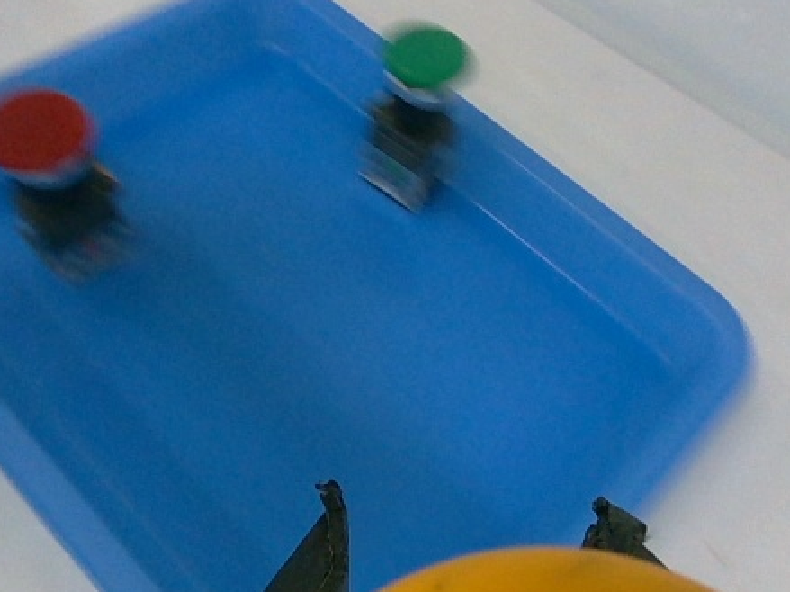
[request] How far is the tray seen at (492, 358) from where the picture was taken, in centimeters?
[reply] It's 31.7 cm away.
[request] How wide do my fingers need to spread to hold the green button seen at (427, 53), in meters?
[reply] Around 0.034 m across.
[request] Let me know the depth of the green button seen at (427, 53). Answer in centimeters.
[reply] Estimated at 29.6 cm.
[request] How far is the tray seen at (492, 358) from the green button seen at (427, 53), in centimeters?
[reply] Estimated: 13.1 cm.
